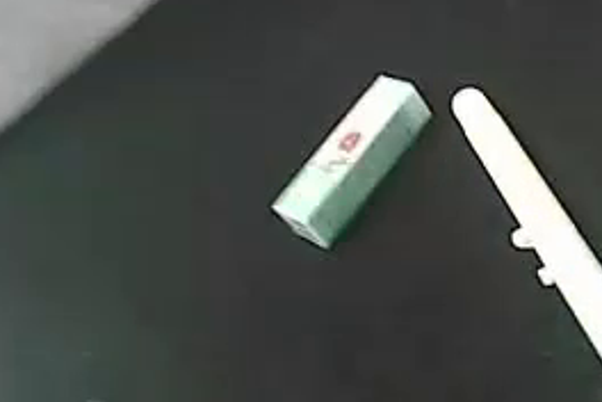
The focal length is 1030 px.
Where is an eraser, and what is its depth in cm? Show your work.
Position in the image: (329, 188)
Edge pixels: (295, 232), (412, 85)
Size in pixels = √((412 - 295)² + (232 - 85)²) = 188 px
Physical size ≈ 6.1 cm
Distance from the camera = focal length × physical size / size in pixels = 1030 × 6.1 / 188 = 33.4 cm
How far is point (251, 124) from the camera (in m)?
0.380
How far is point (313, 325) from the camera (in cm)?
31.1
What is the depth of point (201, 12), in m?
0.438
